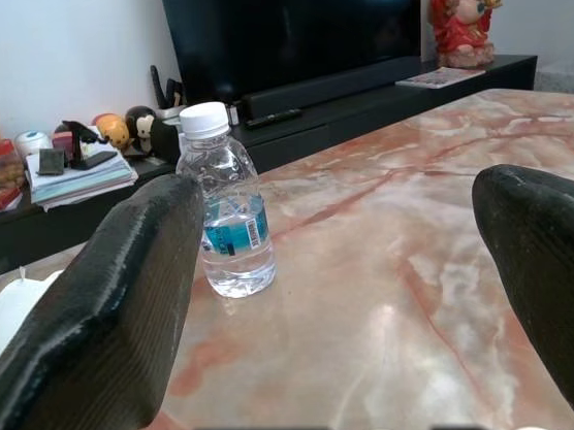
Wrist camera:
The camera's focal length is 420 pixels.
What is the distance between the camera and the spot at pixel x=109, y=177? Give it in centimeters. It's about 101.3cm away.
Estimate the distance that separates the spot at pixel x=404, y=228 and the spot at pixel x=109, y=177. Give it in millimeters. Best guess: 842mm.
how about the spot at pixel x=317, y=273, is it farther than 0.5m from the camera No.
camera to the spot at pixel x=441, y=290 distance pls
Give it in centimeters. It's roughly 28.6cm from the lens.
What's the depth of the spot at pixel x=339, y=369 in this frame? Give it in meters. Depth: 0.240m.
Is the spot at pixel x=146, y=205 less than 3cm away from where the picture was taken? No.
